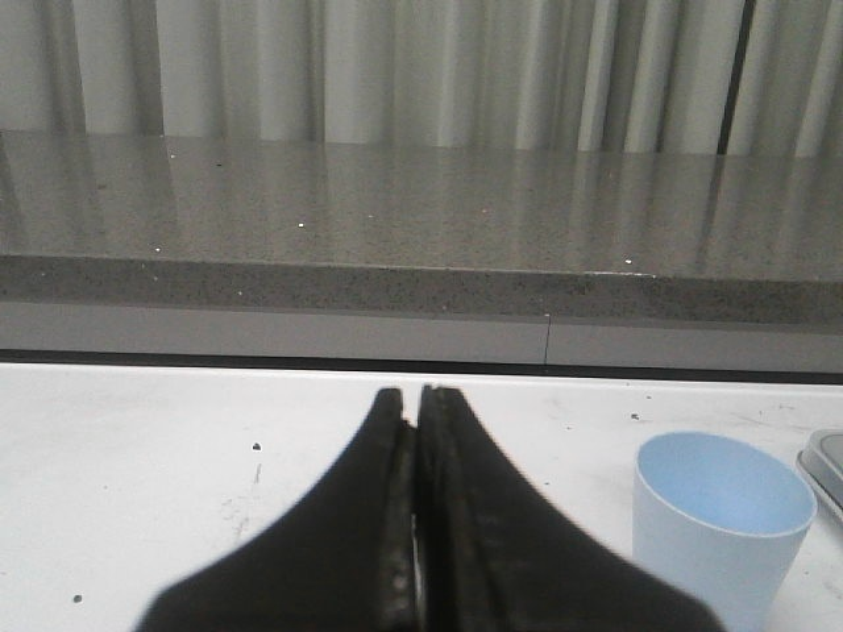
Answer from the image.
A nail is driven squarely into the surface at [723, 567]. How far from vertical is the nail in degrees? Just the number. 87
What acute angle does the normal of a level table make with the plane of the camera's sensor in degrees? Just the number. 24
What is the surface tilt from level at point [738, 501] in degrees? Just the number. 61
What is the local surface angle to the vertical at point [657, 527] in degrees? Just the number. 3
